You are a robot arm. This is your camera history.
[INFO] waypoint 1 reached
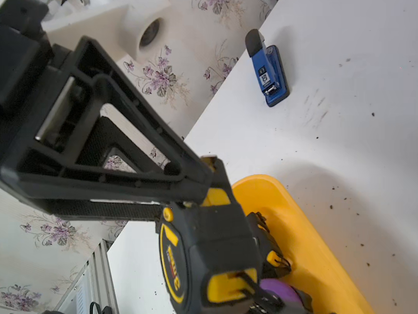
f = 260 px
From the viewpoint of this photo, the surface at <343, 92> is 387 mm away.
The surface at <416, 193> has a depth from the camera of 269 mm.
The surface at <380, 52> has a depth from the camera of 385 mm.
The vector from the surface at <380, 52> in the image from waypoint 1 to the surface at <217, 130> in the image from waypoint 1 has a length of 258 mm.
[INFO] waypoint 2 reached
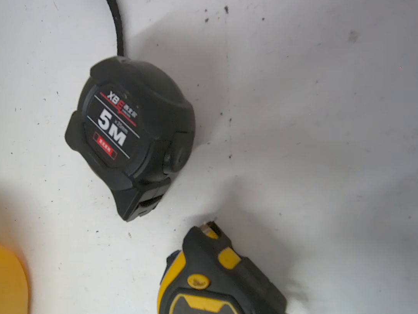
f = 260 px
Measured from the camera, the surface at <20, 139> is 218 mm away.
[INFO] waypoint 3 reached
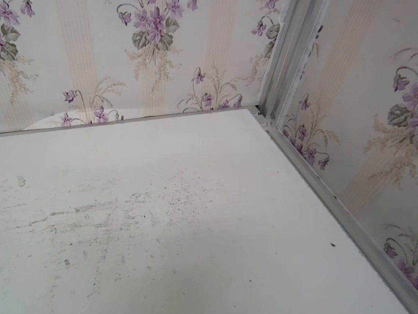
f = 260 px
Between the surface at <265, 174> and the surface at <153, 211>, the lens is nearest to the surface at <153, 211>.
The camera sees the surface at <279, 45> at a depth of 491 mm.
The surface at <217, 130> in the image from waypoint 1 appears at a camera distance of 541 mm.
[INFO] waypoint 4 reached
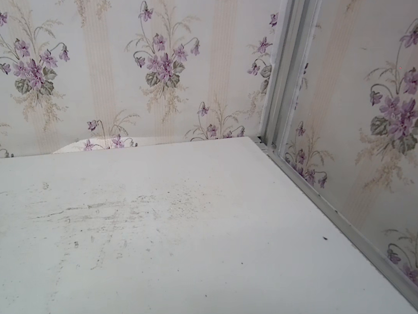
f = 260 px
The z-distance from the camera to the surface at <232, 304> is 225 mm.
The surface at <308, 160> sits 489 mm from the camera.
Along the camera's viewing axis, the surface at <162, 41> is 472 mm out.
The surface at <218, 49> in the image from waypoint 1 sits 696 mm from the camera.
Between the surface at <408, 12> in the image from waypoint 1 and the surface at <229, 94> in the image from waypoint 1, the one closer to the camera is the surface at <408, 12> in the image from waypoint 1.
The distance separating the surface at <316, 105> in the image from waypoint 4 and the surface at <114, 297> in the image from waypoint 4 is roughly 406 mm.
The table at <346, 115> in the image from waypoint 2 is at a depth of 136 mm.
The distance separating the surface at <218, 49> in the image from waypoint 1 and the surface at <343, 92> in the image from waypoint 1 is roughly 385 mm.
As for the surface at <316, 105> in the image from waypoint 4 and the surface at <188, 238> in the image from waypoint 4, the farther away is the surface at <316, 105> in the image from waypoint 4.
